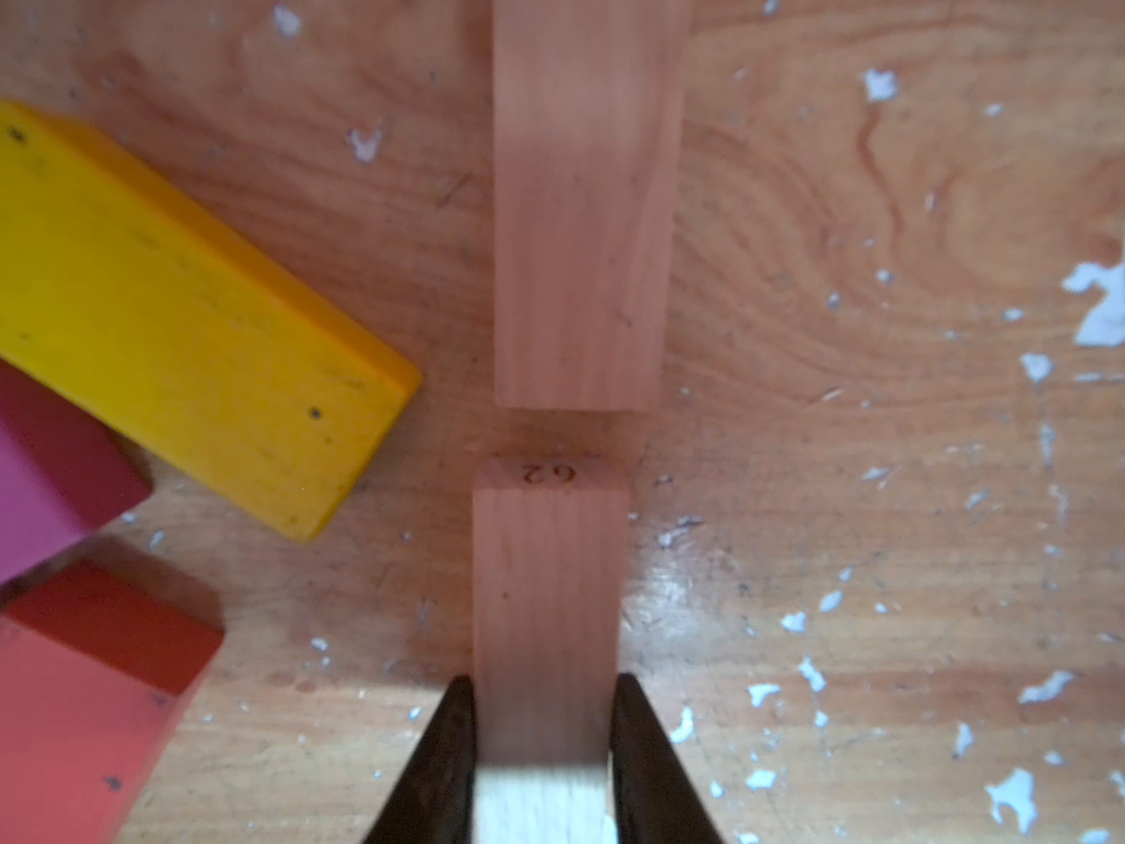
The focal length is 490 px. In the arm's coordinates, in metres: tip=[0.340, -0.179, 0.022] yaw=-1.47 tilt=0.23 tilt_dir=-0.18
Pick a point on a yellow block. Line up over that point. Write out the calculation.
Yellow block: pixel (160, 318)
Going straight down, the gripper lands at: (543, 700)
Offset right in the image ≈ -0.053 m
Offset up in the image ≈ 0.069 m
Image right, in the arm's axes = (cos(yaw), sin(yaw)) = (cos(-1.47), sin(-1.47)) = (0.101, -0.995)
Image up, in the arm's axes = (-sin(yaw), cos(yaw)) = (0.995, 0.101)
Move = offset right × image right + offset up × image up = -0.053 × (0.101, -0.995) + 0.069 × (0.995, 0.101) = (0.063, 0.060) m
Goal = tip + move = (0.340, -0.179) + (0.063, 0.060) = (0.403, -0.119) m
Distance to move = √(0.063² + 0.060²) = 0.087 m
Already lined up (within 0.02 m)? 0.087 ≥ 0.02, so no
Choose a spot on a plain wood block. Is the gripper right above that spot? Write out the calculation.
Plain wood block: pixel (546, 591)
Going straight down, the gripper lands at: (543, 700)
Offset right in the image ≈ 0.000 m
Offset up in the image ≈ 0.027 m
Image right, in the arm's axes = (cos(yaw), sin(yaw)) = (cos(-1.47), sin(-1.47)) = (0.101, -0.995)
Image up, in the arm's axes = (-sin(yaw), cos(yaw)) = (0.995, 0.101)
Move = offset right × image right + offset up × image up = 0.000 × (0.101, -0.995) + 0.027 × (0.995, 0.101) = (0.027, 0.003) m
Goal = tip + move = (0.340, -0.179) + (0.027, 0.003) = (0.367, -0.176) m
Distance to move = √(0.027² + 0.003²) = 0.027 m
Lined up (within 0.02 m)? 0.027 ≥ 0.02, so no
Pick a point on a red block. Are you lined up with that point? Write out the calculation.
Red block: pixel (54, 728)
Going straight down, the gripper lands at: (543, 700)
Offset right in the image ≈ -0.083 m
Offset up in the image ≈ 0.006 m, ignoring height (the point only appears below the landing spot because of the viewpoint)
Image right, in the arm's axes = (cos(yaw), sin(yaw)) = (cos(-1.47), sin(-1.47)) = (0.101, -0.995)
Image up, in the arm's axes = (-sin(yaw), cos(yaw)) = (0.995, 0.101)
Move = offset right × image right + offset up × image up = -0.083 × (0.101, -0.995) + 0.006 × (0.995, 0.101) = (-0.002, 0.083) m
Goal = tip + move = (0.340, -0.179) + (-0.002, 0.083) = (0.338, -0.096) m
Distance to move = √((-0.002)² + 0.083²) = 0.083 m
Lined up (within 0.02 m)? 0.083 ≥ 0.02, so no
